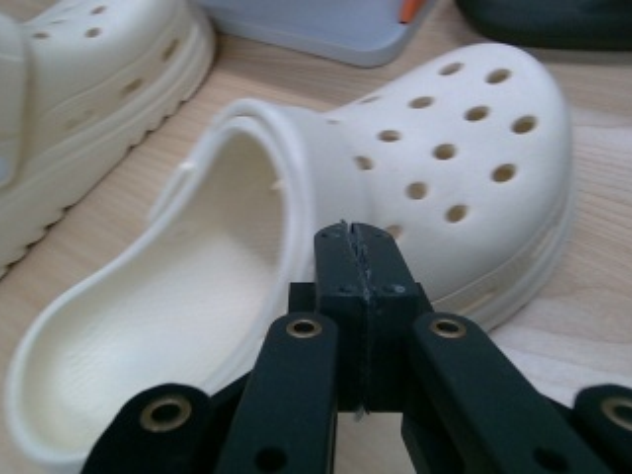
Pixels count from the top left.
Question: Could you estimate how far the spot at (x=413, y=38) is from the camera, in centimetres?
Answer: The spot at (x=413, y=38) sits about 28.2 cm away.

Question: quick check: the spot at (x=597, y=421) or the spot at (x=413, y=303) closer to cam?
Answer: Closer: the spot at (x=597, y=421)

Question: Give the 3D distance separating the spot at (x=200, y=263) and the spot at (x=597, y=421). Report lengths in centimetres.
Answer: Close to 17.4 cm.

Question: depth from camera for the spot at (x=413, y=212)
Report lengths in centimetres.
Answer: Roughly 14.6 cm from the viewpoint.

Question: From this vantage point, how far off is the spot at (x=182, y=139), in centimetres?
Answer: 28.3 cm, roughly.

